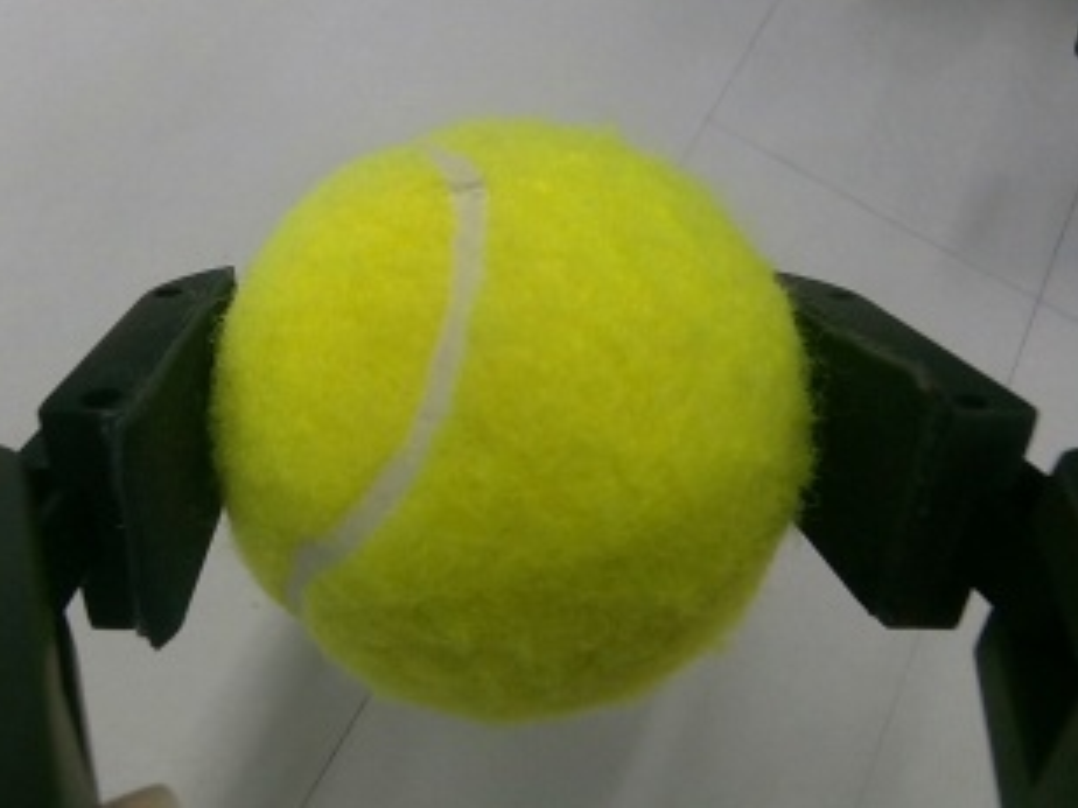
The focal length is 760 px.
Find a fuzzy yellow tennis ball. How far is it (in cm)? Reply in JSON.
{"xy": [512, 407], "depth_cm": 5.3}
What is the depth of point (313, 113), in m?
0.187
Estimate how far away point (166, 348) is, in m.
0.084
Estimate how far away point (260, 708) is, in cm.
14.3
